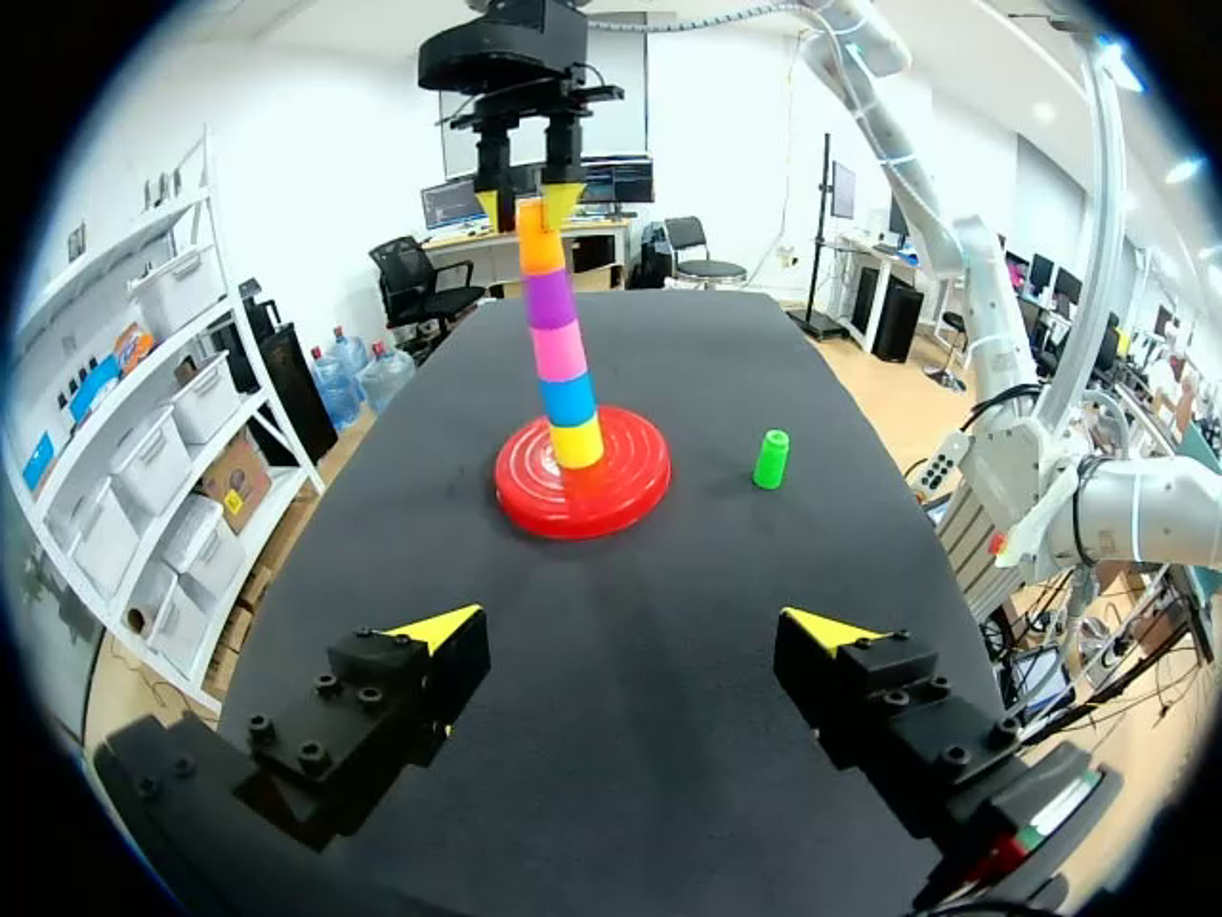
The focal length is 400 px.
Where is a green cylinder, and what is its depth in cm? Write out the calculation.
Position in the image: (768, 461)
Edges: (764, 490), (780, 428)
Apparent span = sqrt((780 - 764)^2 + (490 - 428)^2) = 64 px
True span: about 6.1 cm
Depth = focal length * true span / apparent span = 400 * 6.1 / 64 = 38.1 cm
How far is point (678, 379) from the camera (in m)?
0.539
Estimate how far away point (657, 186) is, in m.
2.665
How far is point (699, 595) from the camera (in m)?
0.293
